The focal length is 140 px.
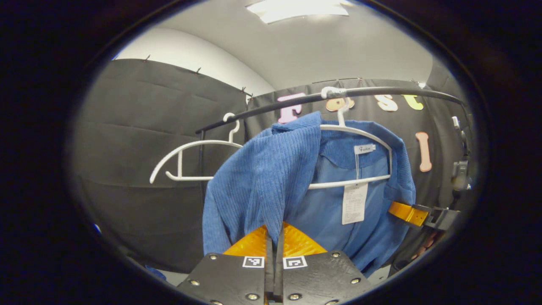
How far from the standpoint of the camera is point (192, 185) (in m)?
0.808

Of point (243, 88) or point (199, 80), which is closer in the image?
point (199, 80)

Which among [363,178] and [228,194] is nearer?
[228,194]

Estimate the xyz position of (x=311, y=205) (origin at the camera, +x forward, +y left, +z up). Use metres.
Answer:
(0.191, -0.063, -0.089)

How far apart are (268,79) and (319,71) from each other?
3.634ft

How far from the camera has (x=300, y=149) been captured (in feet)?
0.477

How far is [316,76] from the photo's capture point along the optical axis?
2.183 metres

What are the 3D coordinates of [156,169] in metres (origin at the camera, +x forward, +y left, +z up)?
(0.177, 0.206, -0.030)

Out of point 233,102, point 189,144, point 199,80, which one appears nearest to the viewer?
point 189,144

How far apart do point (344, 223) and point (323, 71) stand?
282.9 centimetres

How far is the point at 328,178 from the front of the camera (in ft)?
0.684

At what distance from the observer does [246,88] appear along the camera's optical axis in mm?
1418

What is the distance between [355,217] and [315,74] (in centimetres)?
286.1

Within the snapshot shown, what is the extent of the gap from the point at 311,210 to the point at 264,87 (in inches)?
104.28

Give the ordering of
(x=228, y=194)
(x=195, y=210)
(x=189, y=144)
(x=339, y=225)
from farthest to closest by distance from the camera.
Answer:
(x=195, y=210) → (x=189, y=144) → (x=339, y=225) → (x=228, y=194)

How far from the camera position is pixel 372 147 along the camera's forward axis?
20.5 centimetres

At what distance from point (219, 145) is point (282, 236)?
3.414 feet

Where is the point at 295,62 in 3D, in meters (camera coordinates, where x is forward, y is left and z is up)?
(1.883, -0.447, 1.922)

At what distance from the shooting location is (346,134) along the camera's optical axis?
8.28 inches

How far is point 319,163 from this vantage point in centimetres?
21.6

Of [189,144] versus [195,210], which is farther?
[195,210]

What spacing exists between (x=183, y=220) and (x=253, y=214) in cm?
90.0

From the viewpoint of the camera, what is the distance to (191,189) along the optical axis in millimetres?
795
